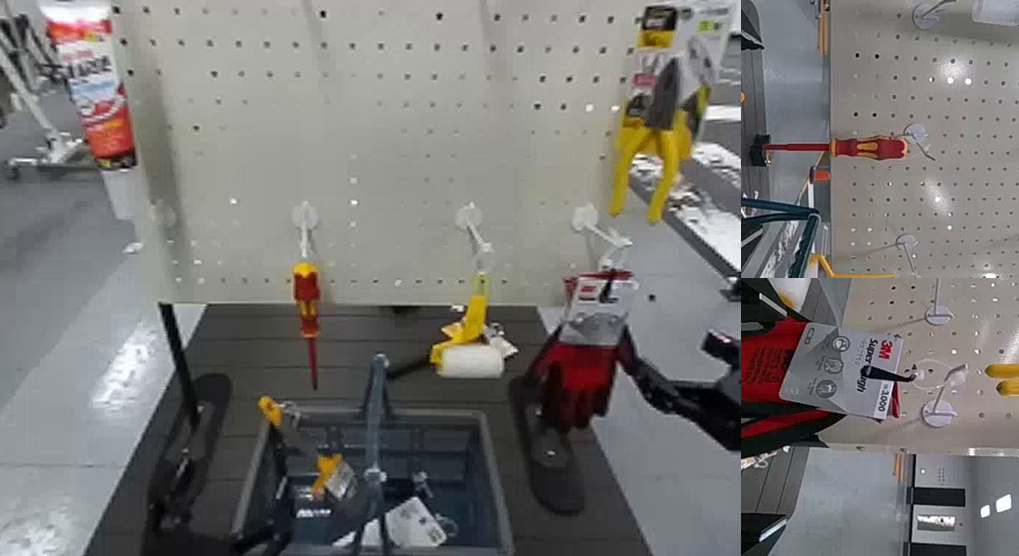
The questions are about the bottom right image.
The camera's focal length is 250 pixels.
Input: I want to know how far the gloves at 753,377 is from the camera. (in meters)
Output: about 0.217 meters
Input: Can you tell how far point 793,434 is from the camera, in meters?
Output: about 0.217 meters
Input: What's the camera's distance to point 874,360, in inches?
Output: about 8.3 inches
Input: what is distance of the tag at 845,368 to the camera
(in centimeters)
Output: about 21.0 centimeters
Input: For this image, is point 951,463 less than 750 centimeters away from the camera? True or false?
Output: true
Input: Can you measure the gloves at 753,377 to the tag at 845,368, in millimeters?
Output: about 75 millimeters
